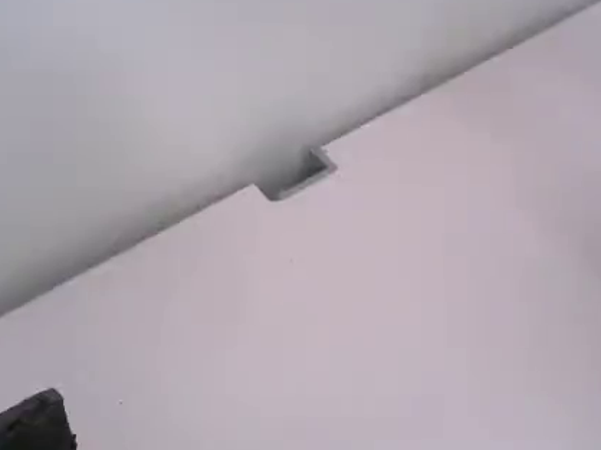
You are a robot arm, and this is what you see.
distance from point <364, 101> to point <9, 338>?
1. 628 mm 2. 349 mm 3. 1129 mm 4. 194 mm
2
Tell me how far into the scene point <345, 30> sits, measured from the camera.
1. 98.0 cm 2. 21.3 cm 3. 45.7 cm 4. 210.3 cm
3
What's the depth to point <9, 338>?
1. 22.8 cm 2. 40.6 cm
2
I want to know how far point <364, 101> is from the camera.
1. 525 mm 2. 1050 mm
1
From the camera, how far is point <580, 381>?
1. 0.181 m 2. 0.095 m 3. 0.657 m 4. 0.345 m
4
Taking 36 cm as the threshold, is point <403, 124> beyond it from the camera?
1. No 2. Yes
2
